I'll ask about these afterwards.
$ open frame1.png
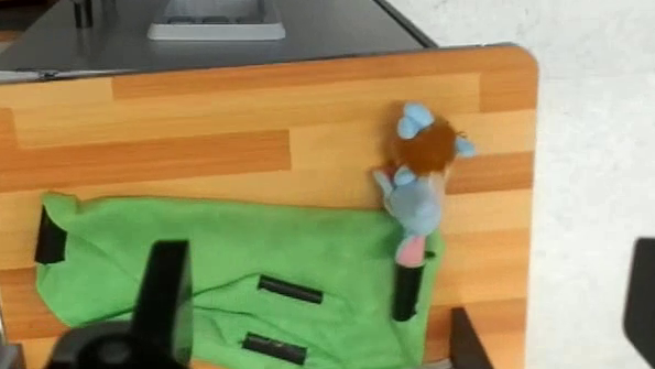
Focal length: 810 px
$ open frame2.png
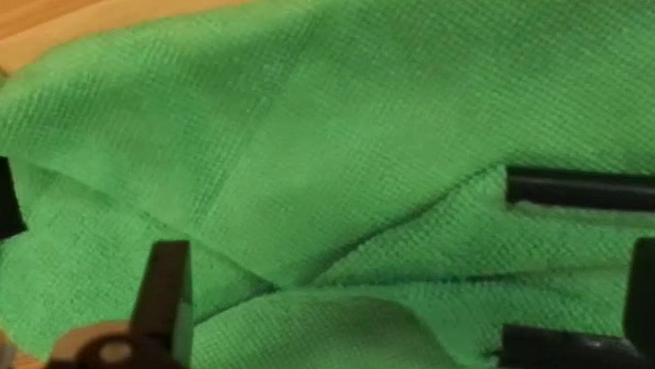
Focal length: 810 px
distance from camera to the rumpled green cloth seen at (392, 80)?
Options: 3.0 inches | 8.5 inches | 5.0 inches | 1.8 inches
8.5 inches
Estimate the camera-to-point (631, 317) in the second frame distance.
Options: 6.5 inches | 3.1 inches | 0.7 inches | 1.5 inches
6.5 inches
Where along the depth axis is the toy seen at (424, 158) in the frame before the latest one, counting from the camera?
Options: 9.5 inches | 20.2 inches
20.2 inches
